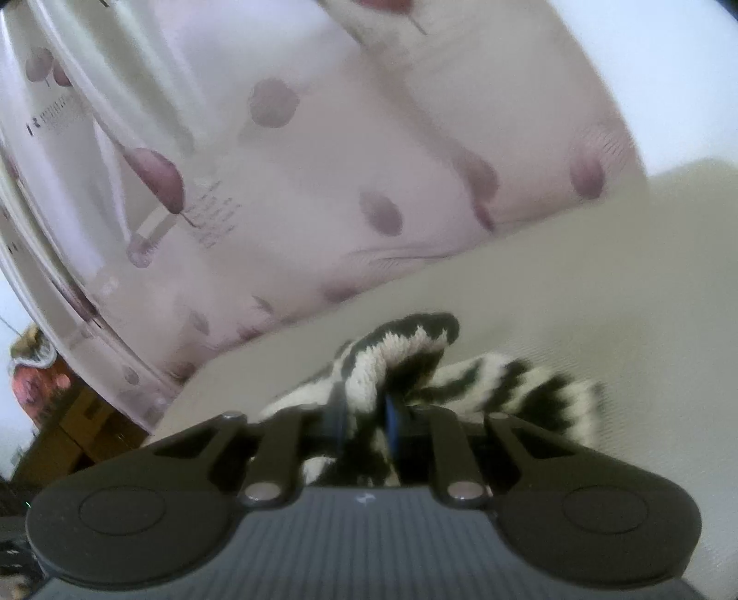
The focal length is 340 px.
**Question:** please estimate depth for point (187, 139)
**Answer:** ~41.8 cm

**Question:** What depth would a depth sensor at the camera report for point (193, 365)?
**Answer:** ~81.7 cm

**Question:** Give me the depth of point (286, 273).
**Answer:** ~56.7 cm

**Question:** Report the depth value at point (364, 278).
**Answer:** ~56.0 cm

